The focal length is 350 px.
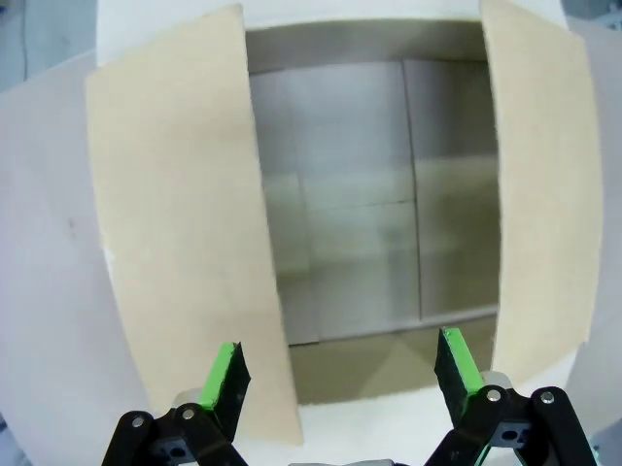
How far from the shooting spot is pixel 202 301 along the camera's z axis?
0.620 feet

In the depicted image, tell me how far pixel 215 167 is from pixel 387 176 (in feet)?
0.578

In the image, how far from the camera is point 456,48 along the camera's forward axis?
242 millimetres

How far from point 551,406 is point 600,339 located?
0.421 metres

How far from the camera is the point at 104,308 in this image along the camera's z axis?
12.78 inches

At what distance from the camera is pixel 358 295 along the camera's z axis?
1.054ft

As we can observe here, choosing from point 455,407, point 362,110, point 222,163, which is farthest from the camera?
point 362,110

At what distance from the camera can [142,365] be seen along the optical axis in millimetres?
221

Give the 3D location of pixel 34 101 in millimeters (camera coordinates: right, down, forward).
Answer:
(-303, -150, 280)

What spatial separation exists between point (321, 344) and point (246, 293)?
17.3 cm

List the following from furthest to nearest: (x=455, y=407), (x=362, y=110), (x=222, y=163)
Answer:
(x=362, y=110), (x=222, y=163), (x=455, y=407)

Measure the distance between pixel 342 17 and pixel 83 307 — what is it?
0.368m

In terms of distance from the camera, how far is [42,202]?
0.301 meters

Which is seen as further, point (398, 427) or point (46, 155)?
point (46, 155)

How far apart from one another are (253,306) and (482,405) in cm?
12.4

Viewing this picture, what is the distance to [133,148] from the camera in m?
0.184

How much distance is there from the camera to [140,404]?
0.349m

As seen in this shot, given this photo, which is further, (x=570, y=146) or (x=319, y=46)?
(x=319, y=46)

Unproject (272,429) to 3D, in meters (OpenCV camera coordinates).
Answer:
(-0.024, 0.117, 0.194)

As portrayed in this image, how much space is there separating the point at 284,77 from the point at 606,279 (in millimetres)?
437

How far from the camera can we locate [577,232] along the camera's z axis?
19.4 cm

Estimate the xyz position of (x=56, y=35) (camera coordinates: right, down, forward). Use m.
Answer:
(-0.288, -0.230, 0.275)

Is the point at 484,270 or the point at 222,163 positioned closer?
the point at 222,163
